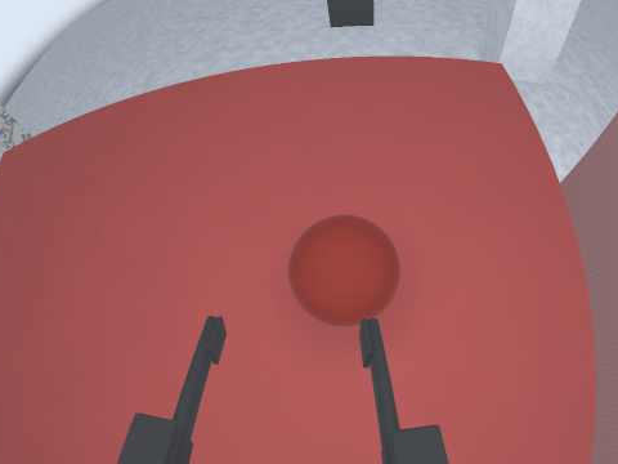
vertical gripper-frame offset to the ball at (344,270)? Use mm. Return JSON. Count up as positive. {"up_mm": 7}
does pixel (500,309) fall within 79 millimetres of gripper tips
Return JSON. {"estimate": false}
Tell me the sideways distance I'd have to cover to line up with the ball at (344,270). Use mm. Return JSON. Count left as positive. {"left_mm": -25}
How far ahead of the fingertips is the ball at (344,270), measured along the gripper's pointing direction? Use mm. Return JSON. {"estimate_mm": 33}
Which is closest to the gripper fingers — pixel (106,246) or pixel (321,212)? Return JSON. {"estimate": "pixel (321,212)"}
